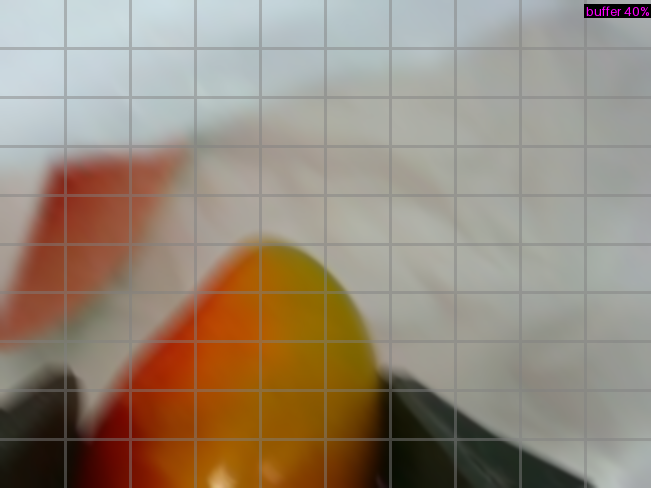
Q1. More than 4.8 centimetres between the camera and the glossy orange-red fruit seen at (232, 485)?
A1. yep

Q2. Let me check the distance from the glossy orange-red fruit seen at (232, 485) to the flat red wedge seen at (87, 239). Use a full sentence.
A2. The 3D distance between the glossy orange-red fruit seen at (232, 485) and the flat red wedge seen at (87, 239) comes to 14.3 centimetres.

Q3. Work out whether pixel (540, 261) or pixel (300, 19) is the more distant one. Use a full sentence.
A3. In terms of distance to the camera, between pixel (540, 261) and pixel (300, 19) the larger belongs to pixel (300, 19).

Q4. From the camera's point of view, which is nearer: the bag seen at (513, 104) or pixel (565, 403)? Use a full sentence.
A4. In the depth comparison of the bag seen at (513, 104) and pixel (565, 403), the closer one is pixel (565, 403).

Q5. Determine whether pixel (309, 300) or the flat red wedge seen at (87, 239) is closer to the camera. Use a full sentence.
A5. Out of pixel (309, 300) and the flat red wedge seen at (87, 239), closest to the camera is pixel (309, 300).

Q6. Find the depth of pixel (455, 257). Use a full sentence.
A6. From the viewpoint of this photo, pixel (455, 257) is 23.4 centimetres away.

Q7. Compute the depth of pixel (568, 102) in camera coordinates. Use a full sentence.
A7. The range from the camera to pixel (568, 102) is 24.9 centimetres.

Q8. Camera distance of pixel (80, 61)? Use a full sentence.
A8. In this image, the depth of pixel (80, 61) is roughly 27.5 centimetres.

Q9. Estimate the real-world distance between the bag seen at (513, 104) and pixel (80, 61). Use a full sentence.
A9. The actual distance between the bag seen at (513, 104) and pixel (80, 61) is close to 15.9 centimetres.

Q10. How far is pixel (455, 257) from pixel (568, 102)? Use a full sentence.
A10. Taking depth into account, pixel (455, 257) and pixel (568, 102) are 6.4 centimetres apart.

